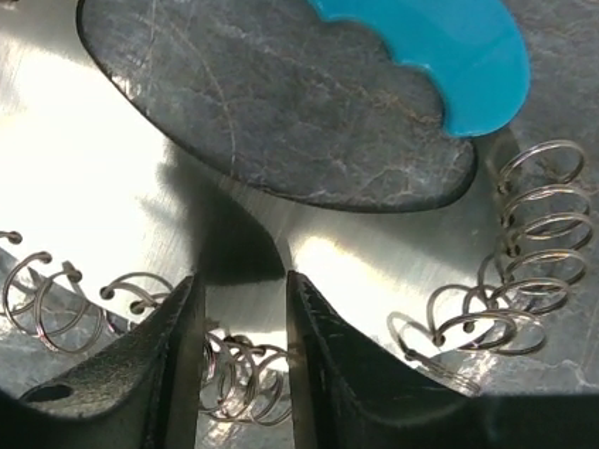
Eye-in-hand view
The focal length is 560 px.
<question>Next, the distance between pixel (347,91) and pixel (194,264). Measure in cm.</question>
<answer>6.4 cm</answer>
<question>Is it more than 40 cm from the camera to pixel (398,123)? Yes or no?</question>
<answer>No</answer>
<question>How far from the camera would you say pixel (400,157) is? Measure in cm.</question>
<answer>15.9 cm</answer>
